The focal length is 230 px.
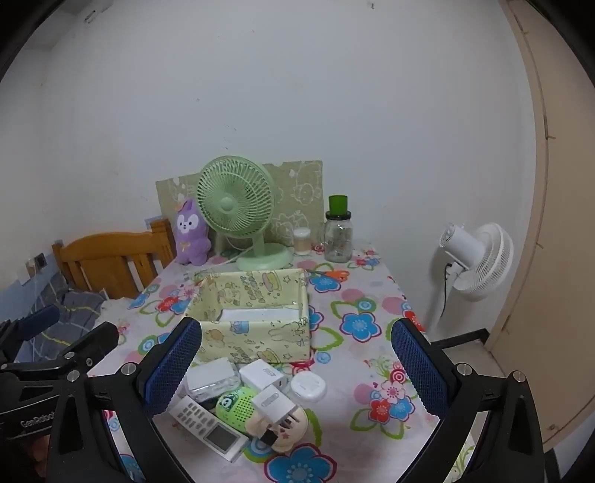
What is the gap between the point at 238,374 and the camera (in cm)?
30.2

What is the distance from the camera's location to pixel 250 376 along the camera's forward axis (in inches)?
11.67

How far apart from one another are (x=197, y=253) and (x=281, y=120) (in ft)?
1.655

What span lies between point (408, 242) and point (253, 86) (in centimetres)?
76.9

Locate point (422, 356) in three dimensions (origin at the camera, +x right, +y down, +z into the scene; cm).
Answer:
(5.0, 4.1, 7.5)

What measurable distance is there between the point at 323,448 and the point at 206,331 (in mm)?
237

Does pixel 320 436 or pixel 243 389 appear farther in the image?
pixel 243 389

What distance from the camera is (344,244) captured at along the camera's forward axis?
63.5 cm

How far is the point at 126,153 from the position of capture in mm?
646

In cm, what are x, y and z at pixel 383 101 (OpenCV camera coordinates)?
(28.5, -49.8, 58.2)

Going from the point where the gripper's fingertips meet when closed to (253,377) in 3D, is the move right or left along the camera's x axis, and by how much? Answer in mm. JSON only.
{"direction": "left", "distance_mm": 63}

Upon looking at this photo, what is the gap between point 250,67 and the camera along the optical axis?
1.770ft

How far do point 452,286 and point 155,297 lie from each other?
3.175ft

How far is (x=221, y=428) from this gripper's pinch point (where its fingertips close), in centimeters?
23.6

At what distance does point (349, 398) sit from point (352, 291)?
11.07 inches

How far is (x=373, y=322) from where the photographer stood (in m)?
0.424

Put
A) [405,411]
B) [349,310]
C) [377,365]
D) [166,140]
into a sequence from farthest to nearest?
[166,140] → [349,310] → [377,365] → [405,411]

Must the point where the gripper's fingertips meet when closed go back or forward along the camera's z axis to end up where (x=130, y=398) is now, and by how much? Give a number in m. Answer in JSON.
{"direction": "back", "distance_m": 0.081}

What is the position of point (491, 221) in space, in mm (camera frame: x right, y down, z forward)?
(863, -148, 729)

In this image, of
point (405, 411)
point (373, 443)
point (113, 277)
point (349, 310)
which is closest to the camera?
point (373, 443)

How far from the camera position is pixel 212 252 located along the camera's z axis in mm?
796

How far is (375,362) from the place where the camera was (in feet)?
1.097

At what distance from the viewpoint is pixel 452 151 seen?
63.1 cm

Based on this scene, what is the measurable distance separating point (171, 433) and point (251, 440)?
12.3 centimetres

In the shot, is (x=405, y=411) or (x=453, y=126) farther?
(x=453, y=126)

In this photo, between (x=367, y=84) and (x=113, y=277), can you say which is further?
(x=113, y=277)

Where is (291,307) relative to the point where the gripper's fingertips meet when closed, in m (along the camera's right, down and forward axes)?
(-0.010, 0.073, 0.341)
